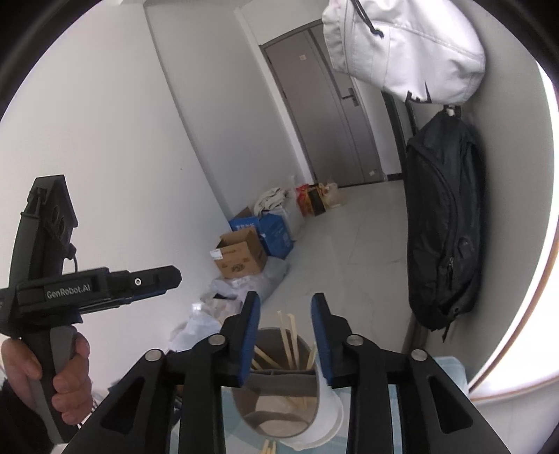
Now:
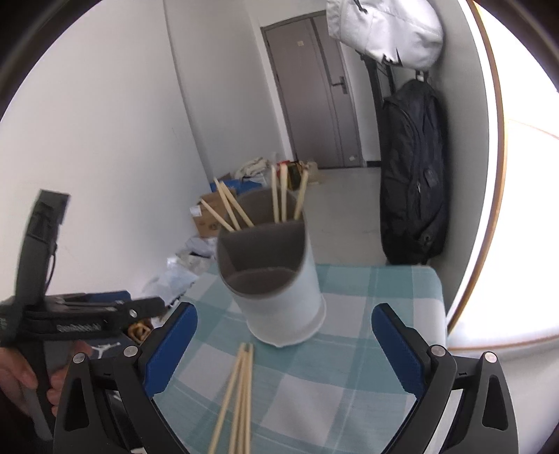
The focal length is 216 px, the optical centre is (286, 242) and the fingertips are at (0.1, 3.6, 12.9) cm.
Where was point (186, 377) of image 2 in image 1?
out of view
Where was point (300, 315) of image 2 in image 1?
[316, 435]
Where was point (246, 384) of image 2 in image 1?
out of view
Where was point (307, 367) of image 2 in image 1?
out of view
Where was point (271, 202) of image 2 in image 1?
[282, 346]
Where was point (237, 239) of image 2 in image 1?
[255, 380]
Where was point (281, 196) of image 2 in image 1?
[290, 340]
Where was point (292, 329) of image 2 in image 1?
[310, 442]
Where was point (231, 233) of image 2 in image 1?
[251, 373]
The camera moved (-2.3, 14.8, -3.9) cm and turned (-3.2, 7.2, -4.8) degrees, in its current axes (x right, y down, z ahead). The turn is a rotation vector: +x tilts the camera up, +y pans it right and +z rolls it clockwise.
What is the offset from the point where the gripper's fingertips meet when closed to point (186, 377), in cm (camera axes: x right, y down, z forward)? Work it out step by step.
Match in image 1: out of view, so can't triangulate
Depth by eye ≈ 23.4 cm
Right of the camera ≈ -14.0 cm
Down from the camera ≈ 18.9 cm
From the fingertips = (right, down, depth) - fingertips = (-14.0, 18.9, 23.4) - (0.1, 3.6, 12.9) = (-14.1, 15.3, 10.5) cm
If I closed now, would that point be between the fingertips? no
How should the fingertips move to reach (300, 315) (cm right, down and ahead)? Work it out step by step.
Match in image 1: (316, 435)
Lens distortion: too large to triangulate
Depth by eye ≈ 24.0 cm
Right of the camera ≈ 1.7 cm
Down from the camera ≈ 8.5 cm
From the fingertips = (right, down, depth) - fingertips = (1.7, 8.5, 24.0) - (0.1, 3.6, 12.9) = (1.6, 4.9, 11.1) cm
If I closed now, would that point be between the fingertips? no
